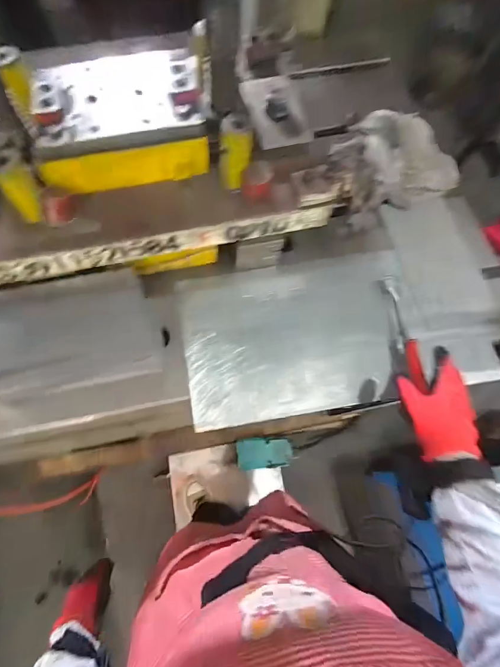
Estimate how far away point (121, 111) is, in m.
0.48
